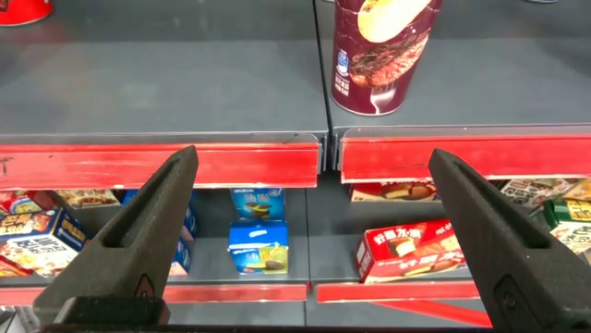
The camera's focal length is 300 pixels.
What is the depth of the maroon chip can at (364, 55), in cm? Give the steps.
True size ≈ 6.1 cm
Edges: (333, 54), (419, 58)
Size in pixels = √((419 − 333)² + (58 − 54)²) = 86 px
Depth = focal length × true size ÷ size in pixels = 300 × 6.1 ÷ 86 = 21.3 cm
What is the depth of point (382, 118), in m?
0.244
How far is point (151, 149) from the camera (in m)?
0.241
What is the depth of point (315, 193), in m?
0.657
